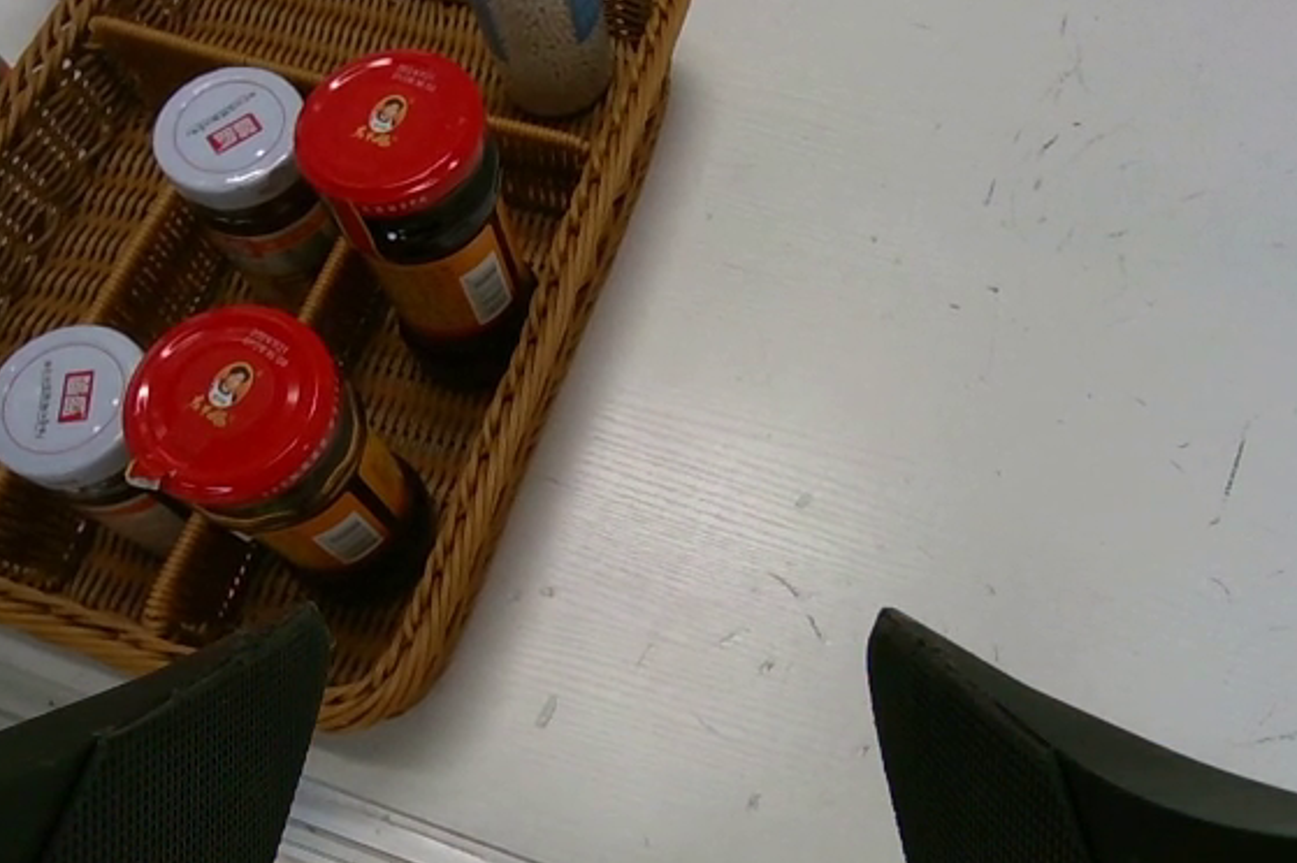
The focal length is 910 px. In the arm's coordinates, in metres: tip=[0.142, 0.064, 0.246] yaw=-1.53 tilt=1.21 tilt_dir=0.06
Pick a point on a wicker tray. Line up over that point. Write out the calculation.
Wicker tray: pixel (52, 223)
Going straight down, the gripper lands at: (645, 750)
Gap right in the picture ≈ -0.298 m
Gap up in the picture ≈ 0.252 m
Picture right, in the arm's axes = (cos(yaw), sin(yaw)) = (cos(-1.53), sin(-1.53)) = (0.041, -0.999)
Picture up, in the arm's axes = (-sin(yaw), cos(yaw)) = (0.999, 0.041)
Move = gap right * picture right + gap up * picture up = -0.298 * (0.041, -0.999) + 0.252 * (0.999, 0.041) = (0.240, 0.308) m
New position = tip + move = (0.142, 0.064) + (0.240, 0.308) = (0.382, 0.372) m
Length of the move = sqrt(0.240^2 + 0.308^2) = 0.390 m
Lined up already (within 0.02 m)? 0.390 >= 0.02, so no
